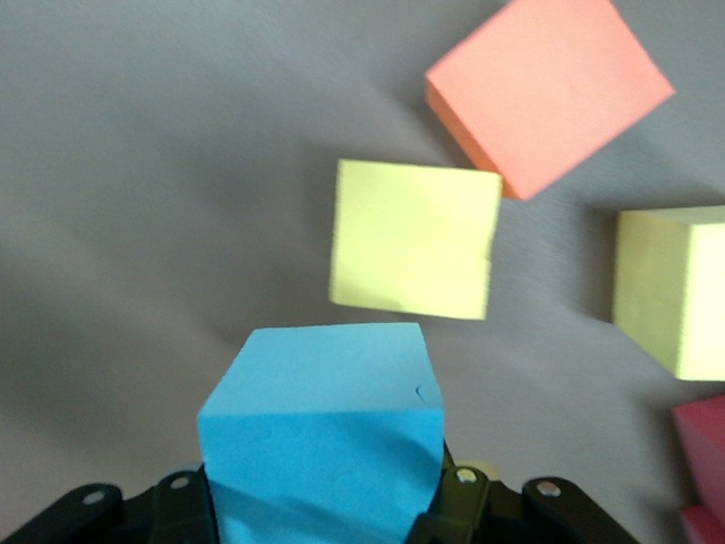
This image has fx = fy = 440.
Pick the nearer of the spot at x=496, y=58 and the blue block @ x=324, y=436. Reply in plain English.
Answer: It's the blue block @ x=324, y=436.
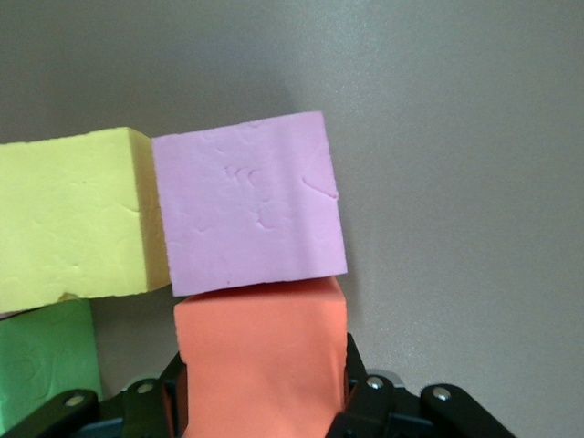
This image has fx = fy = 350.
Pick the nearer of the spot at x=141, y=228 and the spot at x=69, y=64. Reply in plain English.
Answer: It's the spot at x=141, y=228.
